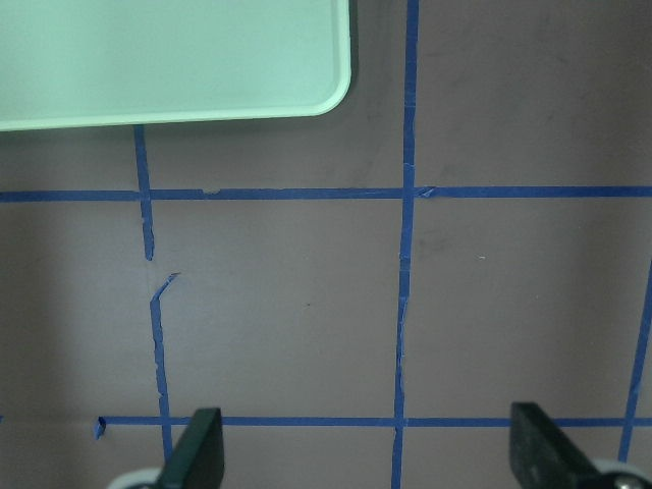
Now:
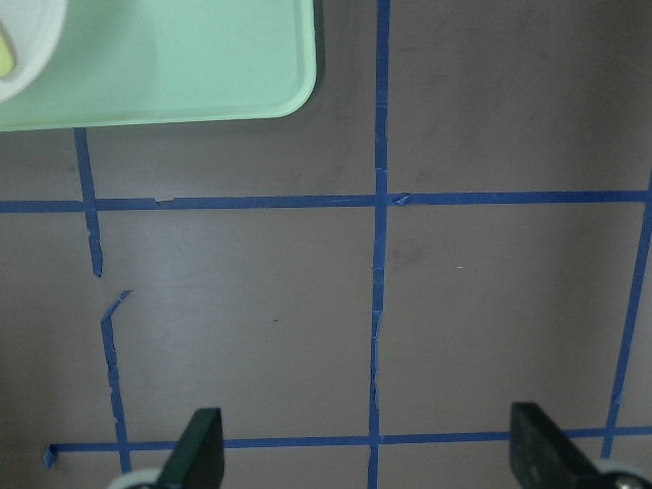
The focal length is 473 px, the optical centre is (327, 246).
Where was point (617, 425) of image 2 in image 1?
[636, 415]
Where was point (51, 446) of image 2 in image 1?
[100, 419]
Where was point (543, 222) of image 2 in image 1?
[561, 215]
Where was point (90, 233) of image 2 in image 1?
[144, 220]
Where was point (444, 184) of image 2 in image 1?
[467, 179]
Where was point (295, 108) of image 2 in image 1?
[331, 107]
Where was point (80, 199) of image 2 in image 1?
[137, 189]
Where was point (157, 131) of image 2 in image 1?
[206, 129]
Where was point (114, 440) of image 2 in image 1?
[157, 414]
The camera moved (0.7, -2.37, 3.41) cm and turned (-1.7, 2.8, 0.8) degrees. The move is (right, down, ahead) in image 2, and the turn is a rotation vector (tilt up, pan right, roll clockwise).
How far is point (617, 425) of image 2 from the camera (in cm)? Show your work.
Match in image 1: (636, 415)
Lens distortion: small
With the camera's turn undone = (636, 415) rotated by (1.7, -2.8, -0.8) degrees = (603, 391)
Shift in y = 391 - 425 = -34 px
Pixels from centre = 391 - 246 = 145 px
Depth = (focal length · move down - pixels from centre · move ahead) / shift = (473 · (-2.37) - 145 · 3.41) / (-34) = (-1121.01 - 494.45) / (-34) = -1615.46 / (-34) = 47.5 cm
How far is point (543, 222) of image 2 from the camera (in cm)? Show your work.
Match in image 1: (561, 215)
Lens distortion: small
With the camera's turn undone = (561, 215) rotated by (1.7, -2.8, -0.8) degrees = (533, 199)
Shift in y = 199 - 222 = -23 px
Pixels from centre = 199 - 246 = -47 px
Depth = (focal length · move down - pixels from centre · move ahead) / shift = (473 · (-2.37) - (-47) · 3.41) / (-23) = (-1121.01 - (-160.27)) / (-23) = -960.74 / (-23) = 41.8 cm
